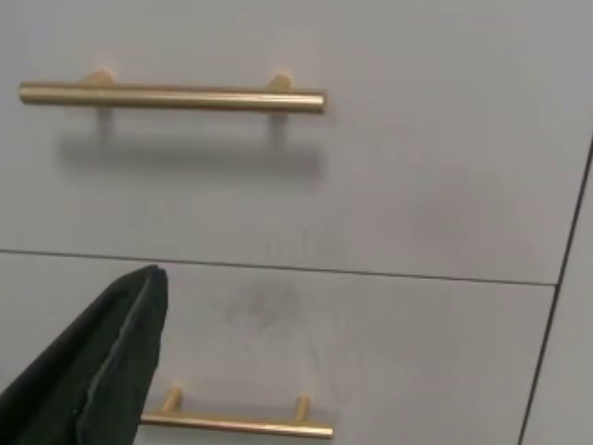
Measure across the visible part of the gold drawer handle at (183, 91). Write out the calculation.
Real span ≈ 13.9 cm
Edges: (18, 88), (326, 95)
Apparent span = √((326 - 18)² + (95 - 88)²) = 308 px
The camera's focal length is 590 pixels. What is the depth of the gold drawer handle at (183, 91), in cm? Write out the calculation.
Depth = focal length × real span / apparent span = 590 × 13.9 / 308 = 26.6 cm
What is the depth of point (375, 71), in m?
0.276
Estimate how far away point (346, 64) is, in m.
0.275
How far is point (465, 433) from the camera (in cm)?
43.9
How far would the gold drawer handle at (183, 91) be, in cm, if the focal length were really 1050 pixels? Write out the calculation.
Depth = focal length × real span / apparent span = 1050 × 13.9 / 308 = 47.4 cm
